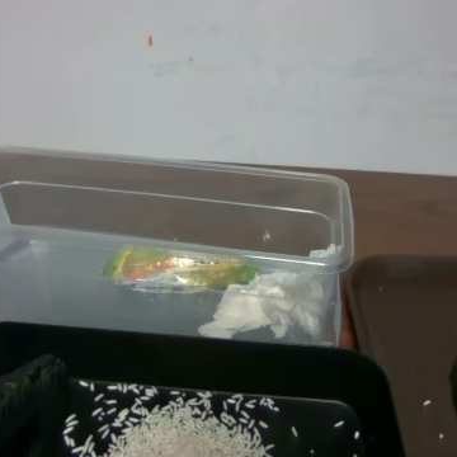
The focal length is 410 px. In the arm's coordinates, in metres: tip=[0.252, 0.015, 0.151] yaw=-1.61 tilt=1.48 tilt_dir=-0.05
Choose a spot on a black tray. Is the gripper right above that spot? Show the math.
Black tray: at (324, 382)
Spot straight below the gripper: below the picture
Offset right in the picture: about 0.052 m
Offset up in the picture: about 0.114 m
Picture right, in the arm's axes = (cos(yaw), sin(yaw)) = (cos(-1.61), sin(-1.61)) = (-0.039, -0.999)
Picture up, in the arm's axes = (-sin(yaw), cos(yaw)) = (0.999, -0.039)
Move = offset right * picture right + offset up * picture up = 0.052 * (-0.039, -0.999) + 0.114 * (0.999, -0.039) = (0.112, -0.056) m
New position = tip + move = (0.252, 0.015) + (0.112, -0.056) = (0.364, -0.041) m
Length of the move = sqrt(0.112^2 + (-0.056)^2) = 0.125 m
Lined up (within 0.02 m)? 0.125 >= 0.02, so no
